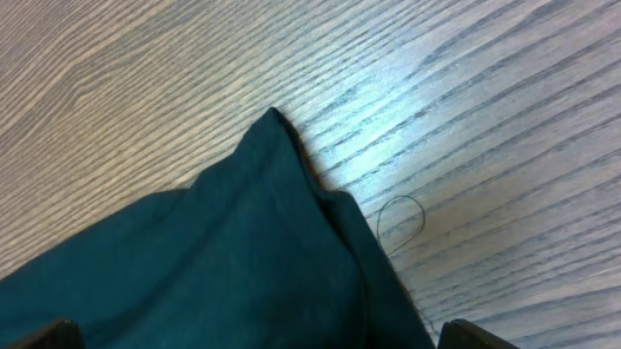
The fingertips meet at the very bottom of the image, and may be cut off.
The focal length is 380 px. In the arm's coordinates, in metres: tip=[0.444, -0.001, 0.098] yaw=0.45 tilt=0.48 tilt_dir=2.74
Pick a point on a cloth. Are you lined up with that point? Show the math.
Cloth: at (228, 288)
Where the gripper would land: (327, 255)
Error right in the picture ≈ -0.055 m
Error up in the picture ≈ -0.022 m
Picture right, in the arm's axes = (cos(yaw), sin(yaw)) = (cos(0.45), sin(0.45)) = (0.900, 0.435)
Picture up, in the arm's axes = (-sin(yaw), cos(yaw)) = (-0.435, 0.900)
Move = error right × picture right + error up × picture up = -0.055 × (0.900, 0.435) + (-0.022) × (-0.435, 0.900) = (-0.040, -0.044) m
Goal = tip + move = (0.444, -0.001) + (-0.040, -0.044) = (0.404, -0.045) m
Length of the move = √((-0.040)² + (-0.044)²) = 0.059 m
Lined up (within 0.02 m)? 0.059 ≥ 0.02, so no
